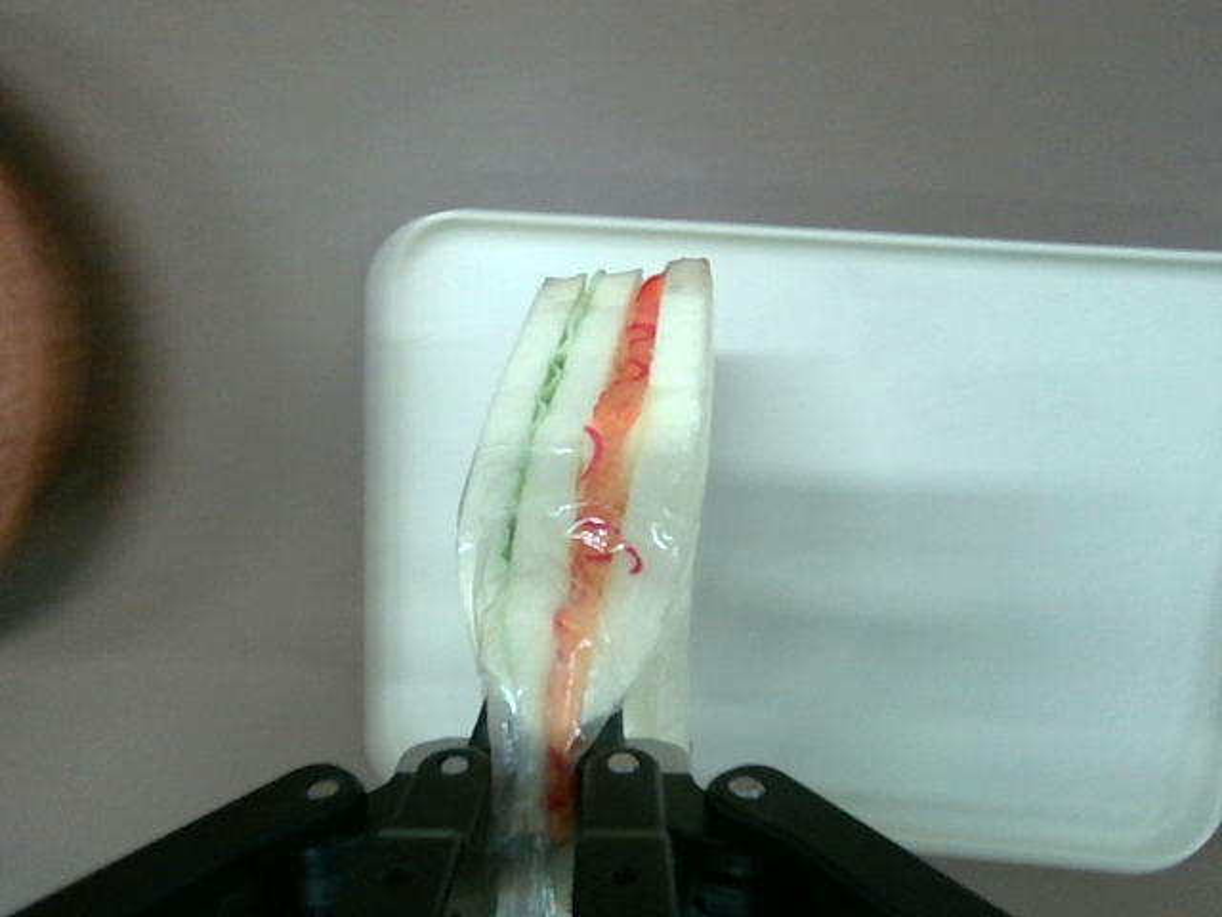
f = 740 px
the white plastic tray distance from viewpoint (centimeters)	32
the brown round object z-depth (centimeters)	28
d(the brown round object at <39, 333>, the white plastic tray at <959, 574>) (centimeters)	39
